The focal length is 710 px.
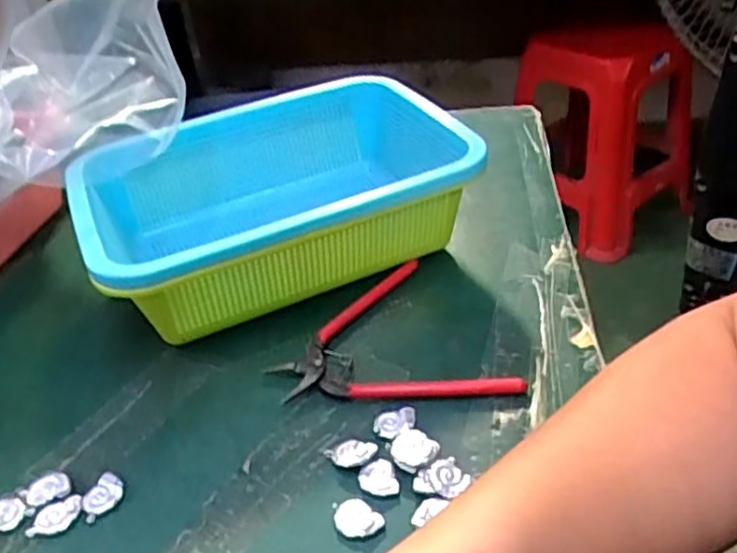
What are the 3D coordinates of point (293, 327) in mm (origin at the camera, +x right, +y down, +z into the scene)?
(-49, 34, 467)

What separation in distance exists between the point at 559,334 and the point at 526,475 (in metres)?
0.178

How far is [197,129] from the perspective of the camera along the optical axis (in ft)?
1.778

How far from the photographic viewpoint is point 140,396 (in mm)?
432

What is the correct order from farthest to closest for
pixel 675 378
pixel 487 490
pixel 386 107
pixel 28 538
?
1. pixel 386 107
2. pixel 28 538
3. pixel 675 378
4. pixel 487 490

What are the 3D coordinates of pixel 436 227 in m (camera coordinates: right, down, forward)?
(0.047, -0.034, 0.489)

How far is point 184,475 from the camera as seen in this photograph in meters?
0.382

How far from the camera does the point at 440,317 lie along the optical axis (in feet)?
1.528

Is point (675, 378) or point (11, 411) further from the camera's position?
point (11, 411)

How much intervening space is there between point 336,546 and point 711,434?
0.175 m

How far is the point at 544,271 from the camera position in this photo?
49.5 centimetres

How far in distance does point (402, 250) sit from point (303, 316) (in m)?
0.083

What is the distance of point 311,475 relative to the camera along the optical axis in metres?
0.373

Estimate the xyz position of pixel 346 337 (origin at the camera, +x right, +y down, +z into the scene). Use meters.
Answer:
(-0.014, 0.039, 0.453)

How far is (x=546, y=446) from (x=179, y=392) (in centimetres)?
23.7

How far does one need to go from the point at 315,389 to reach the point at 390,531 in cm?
10.3

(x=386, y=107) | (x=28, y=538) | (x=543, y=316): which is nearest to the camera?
(x=28, y=538)

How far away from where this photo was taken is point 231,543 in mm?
344

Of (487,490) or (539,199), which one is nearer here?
(487,490)

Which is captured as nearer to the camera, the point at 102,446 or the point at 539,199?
the point at 102,446

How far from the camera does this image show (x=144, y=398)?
431mm

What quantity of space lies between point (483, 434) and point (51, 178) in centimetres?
30.7

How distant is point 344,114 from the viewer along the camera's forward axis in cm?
58.5
